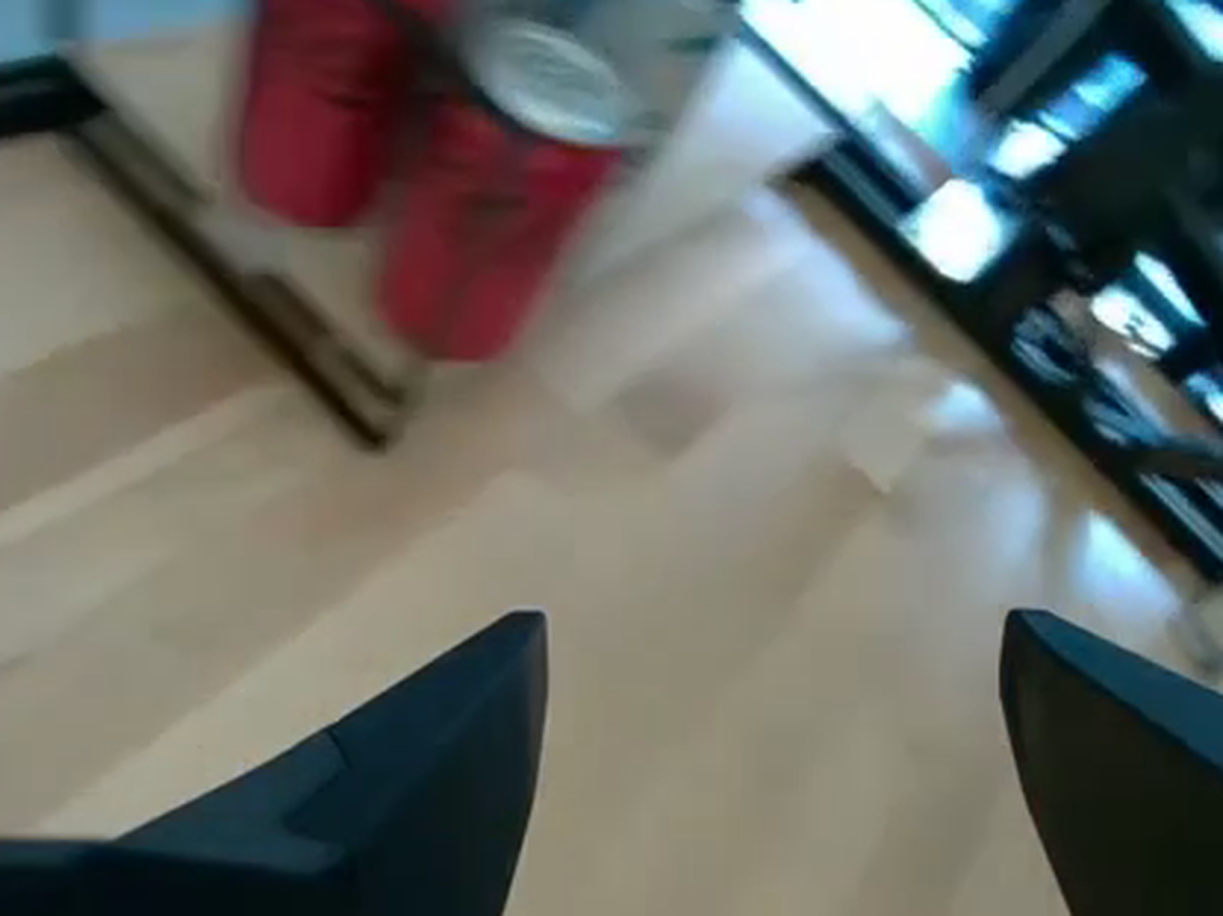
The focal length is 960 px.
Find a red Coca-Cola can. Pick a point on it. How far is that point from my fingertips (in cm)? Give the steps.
Where the fingertips would meet: at (766, 651), depth ≈ 11.0 cm
Red Coca-Cola can: at (331, 75), depth ≈ 32.2 cm
Forward = object depth - fingertip depth = 32.2 - 11.0 = 21.2 cm
Right of the fingertips ≈ -12.7 cm
Down from the fingertips ≈ -15.8 cm
Total distance = sqrt(forward^2 + right^2 + down^2) = sqrt(21.2^2 + (-12.7)^2 + (-15.8)^2) = 29.3 cm
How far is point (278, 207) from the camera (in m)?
0.37
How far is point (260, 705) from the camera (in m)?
0.33
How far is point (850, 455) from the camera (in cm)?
55.3
